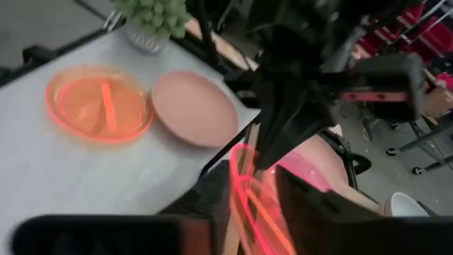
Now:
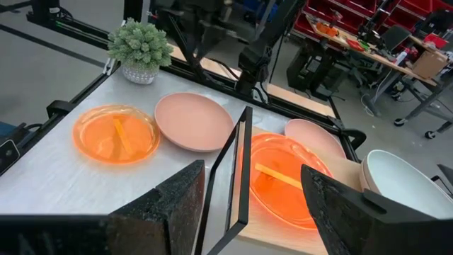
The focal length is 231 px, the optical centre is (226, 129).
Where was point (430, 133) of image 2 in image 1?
[418, 169]
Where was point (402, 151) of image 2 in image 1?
[387, 181]
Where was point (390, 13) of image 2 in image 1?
[411, 42]
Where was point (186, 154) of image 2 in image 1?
[178, 145]
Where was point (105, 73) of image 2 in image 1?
[106, 28]
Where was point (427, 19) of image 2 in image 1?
[445, 57]
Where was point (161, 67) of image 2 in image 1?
[171, 37]
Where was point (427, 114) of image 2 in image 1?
[420, 150]
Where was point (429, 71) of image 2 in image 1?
[434, 109]
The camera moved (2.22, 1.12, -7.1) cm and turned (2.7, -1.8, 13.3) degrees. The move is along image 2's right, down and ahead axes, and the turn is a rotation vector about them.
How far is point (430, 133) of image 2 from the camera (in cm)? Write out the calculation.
Match in image 1: (418, 169)
Lens distortion: small
Without the rotation = (418, 169) rotated by (-2.7, 1.8, -13.3) degrees = (437, 134)
Shift in x = 437 − 430 = 7 px, too small to triangulate
Depth by eye ≈ 312.1 cm
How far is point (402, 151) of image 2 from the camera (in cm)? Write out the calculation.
Match in image 1: (387, 181)
Lens distortion: small
Without the rotation = (387, 181) rotated by (-2.7, 1.8, -13.3) degrees = (409, 153)
Shift in x = 409 − 402 = 7 px, too small to triangulate
Depth by eye ≈ 257.3 cm
